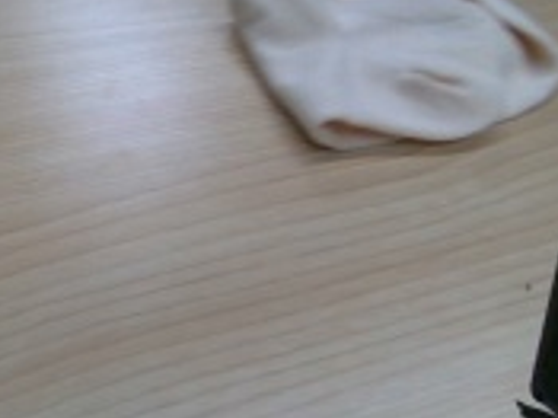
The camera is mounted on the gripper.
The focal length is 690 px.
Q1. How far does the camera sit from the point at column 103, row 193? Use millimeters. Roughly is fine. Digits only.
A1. 197

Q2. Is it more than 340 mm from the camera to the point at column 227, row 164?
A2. No

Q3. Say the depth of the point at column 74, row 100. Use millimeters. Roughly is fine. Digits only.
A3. 225

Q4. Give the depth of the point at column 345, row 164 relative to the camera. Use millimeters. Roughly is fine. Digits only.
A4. 222

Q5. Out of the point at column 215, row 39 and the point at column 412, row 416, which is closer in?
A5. point at column 412, row 416

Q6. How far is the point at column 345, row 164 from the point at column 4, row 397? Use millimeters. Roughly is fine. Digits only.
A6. 124

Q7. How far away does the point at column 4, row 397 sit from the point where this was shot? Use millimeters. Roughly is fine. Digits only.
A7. 146

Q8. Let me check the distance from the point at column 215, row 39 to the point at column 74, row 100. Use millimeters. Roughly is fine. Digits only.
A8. 62

